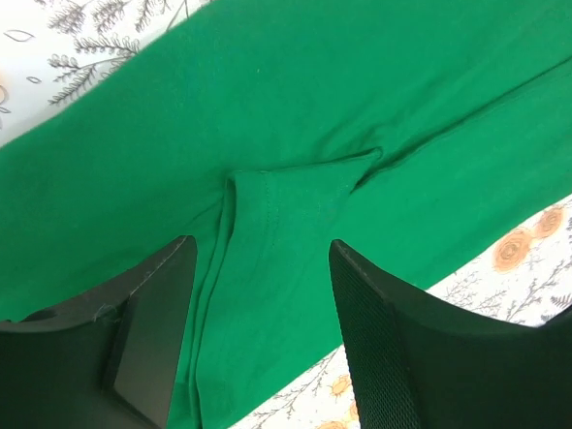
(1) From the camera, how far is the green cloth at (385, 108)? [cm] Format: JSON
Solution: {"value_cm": 21.6}
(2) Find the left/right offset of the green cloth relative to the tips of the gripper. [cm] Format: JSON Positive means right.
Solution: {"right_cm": 7.1}
